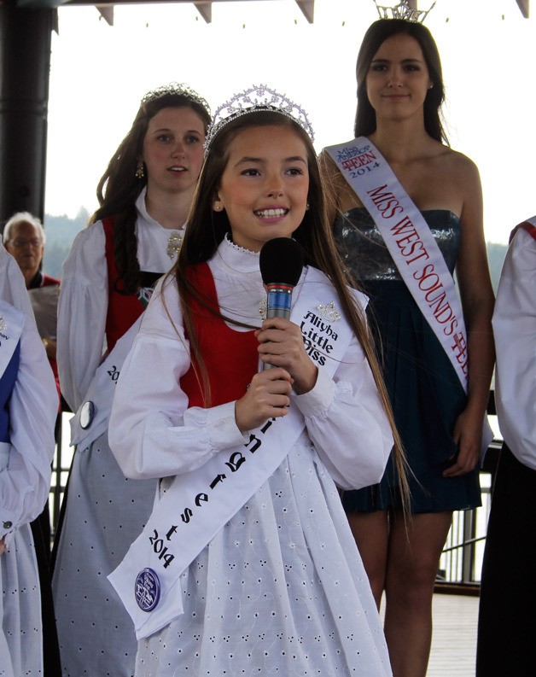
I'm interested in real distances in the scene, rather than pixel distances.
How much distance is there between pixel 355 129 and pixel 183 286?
1.62 metres

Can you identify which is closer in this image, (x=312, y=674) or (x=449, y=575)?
(x=312, y=674)

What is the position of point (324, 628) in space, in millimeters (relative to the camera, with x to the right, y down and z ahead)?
(75, 385, 2969)

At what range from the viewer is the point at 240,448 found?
121 inches

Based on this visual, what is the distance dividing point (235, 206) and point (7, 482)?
637 mm

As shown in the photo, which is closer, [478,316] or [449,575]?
[478,316]

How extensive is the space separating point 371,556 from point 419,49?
106 cm

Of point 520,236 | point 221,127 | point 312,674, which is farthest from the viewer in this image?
point 520,236

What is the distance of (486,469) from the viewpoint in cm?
708

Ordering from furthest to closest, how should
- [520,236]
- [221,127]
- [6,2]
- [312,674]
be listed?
1. [6,2]
2. [520,236]
3. [221,127]
4. [312,674]

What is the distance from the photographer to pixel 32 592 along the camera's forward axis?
3695mm

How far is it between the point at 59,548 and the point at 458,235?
1.16 m

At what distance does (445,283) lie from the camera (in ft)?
14.5

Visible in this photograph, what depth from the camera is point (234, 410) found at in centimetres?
297

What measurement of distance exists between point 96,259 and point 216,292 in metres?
1.64

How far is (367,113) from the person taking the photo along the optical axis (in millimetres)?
4747

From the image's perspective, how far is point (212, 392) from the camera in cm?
314

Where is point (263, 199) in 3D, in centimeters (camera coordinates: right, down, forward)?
(-1, -20, 322)

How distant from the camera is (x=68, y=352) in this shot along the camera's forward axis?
4901 mm

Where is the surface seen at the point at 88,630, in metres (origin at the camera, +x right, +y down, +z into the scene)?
(-0.39, 0.63, 4.82)

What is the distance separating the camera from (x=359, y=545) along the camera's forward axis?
422 cm

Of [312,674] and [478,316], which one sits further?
[478,316]

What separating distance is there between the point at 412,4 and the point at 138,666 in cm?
224
